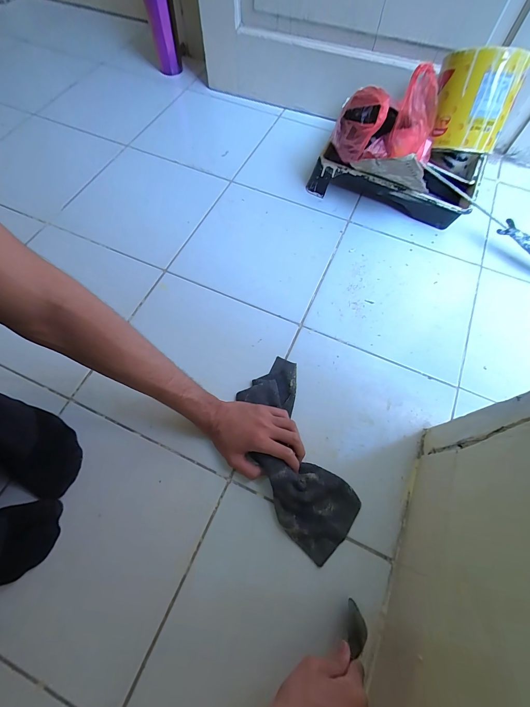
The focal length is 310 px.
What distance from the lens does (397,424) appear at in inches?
20.34

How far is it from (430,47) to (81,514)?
3.580ft

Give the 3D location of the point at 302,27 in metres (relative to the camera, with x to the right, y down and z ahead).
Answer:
(0.092, -0.807, 0.768)

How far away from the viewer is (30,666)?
376 millimetres

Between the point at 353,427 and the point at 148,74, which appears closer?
the point at 353,427

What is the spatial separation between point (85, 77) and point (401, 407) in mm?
1431

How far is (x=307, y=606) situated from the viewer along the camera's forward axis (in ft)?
1.336

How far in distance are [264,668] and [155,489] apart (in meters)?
0.261

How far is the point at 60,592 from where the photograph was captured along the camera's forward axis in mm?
408

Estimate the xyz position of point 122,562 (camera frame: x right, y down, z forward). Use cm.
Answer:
(-19.6, 28.8, 42.6)

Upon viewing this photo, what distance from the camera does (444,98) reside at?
0.595 meters

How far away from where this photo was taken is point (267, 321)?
59.3cm

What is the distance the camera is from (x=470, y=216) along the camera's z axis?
2.173 ft

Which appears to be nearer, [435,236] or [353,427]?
[353,427]

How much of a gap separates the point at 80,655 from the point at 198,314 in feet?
1.674

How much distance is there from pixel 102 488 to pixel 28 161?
1.064 metres

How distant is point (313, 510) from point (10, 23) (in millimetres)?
1874

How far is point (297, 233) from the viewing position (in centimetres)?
68.7

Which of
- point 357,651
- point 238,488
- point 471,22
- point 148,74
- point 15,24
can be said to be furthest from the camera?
point 15,24

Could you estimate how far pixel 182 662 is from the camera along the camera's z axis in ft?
1.276

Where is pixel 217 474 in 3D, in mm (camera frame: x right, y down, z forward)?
(-74, 185, 475)

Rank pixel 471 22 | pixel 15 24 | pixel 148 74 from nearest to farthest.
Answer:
pixel 471 22, pixel 148 74, pixel 15 24
